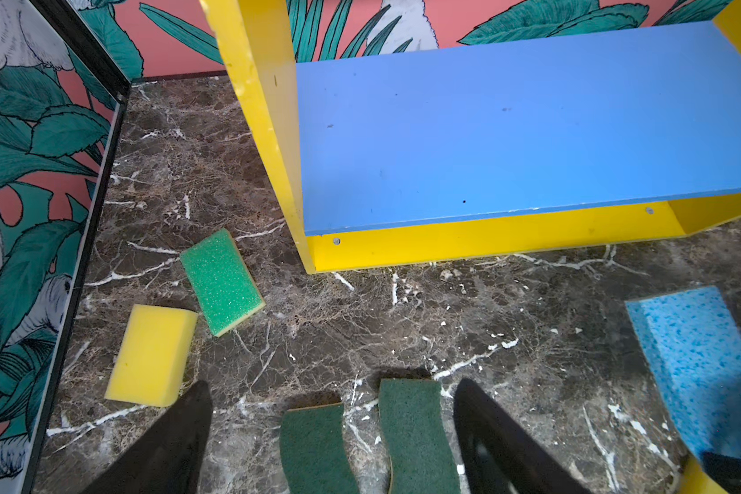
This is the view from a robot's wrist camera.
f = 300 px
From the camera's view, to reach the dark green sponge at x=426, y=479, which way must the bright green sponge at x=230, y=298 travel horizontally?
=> right
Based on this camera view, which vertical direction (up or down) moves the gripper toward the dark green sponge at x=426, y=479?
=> down
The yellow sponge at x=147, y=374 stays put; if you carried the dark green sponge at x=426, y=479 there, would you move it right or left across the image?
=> left
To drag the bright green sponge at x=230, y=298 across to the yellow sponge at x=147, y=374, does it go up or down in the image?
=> down
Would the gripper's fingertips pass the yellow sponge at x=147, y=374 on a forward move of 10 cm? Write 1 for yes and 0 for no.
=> 0
